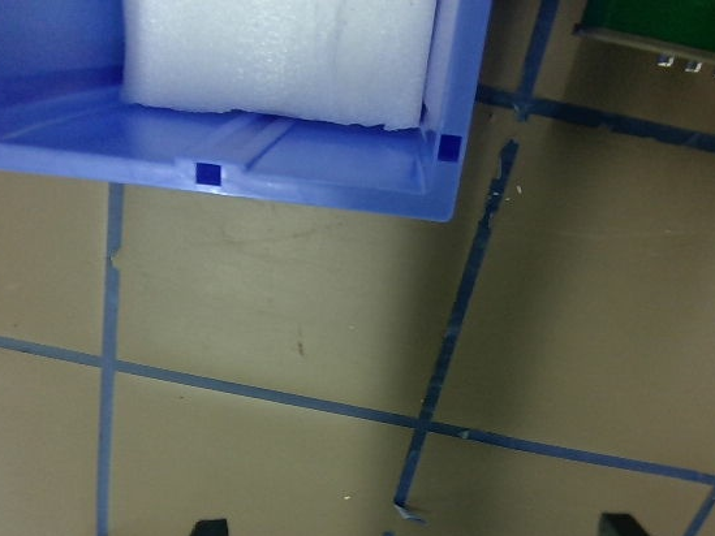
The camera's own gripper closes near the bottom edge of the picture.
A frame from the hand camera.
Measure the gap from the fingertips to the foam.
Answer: roughly 25.5 cm
